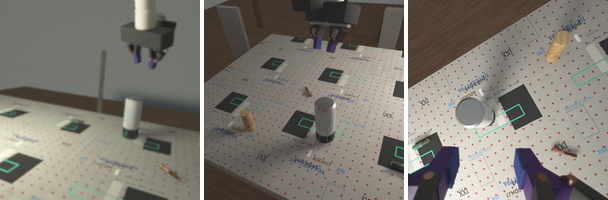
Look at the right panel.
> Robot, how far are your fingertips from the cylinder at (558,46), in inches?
About 10.9 inches.
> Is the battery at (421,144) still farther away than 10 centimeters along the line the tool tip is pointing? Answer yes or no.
Yes
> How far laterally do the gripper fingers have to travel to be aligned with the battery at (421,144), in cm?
Maybe 19.5 centimeters left.
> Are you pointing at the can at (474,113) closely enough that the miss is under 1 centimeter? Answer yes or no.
No
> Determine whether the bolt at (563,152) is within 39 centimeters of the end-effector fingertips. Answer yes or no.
Yes
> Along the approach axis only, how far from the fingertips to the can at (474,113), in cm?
About 11.8 centimeters.
